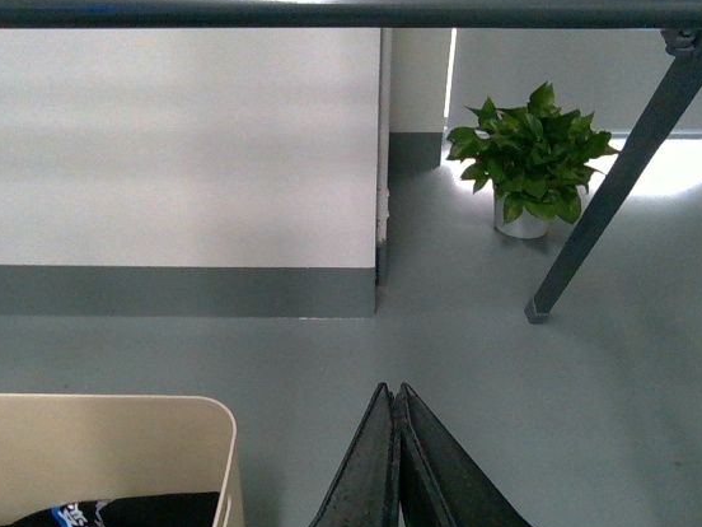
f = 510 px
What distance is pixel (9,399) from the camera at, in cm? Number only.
50.3
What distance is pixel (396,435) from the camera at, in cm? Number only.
8.1
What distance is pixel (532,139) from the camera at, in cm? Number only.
124.0
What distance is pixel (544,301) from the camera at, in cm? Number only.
98.1
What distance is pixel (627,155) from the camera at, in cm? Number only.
66.8
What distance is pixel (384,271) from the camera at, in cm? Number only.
118.9
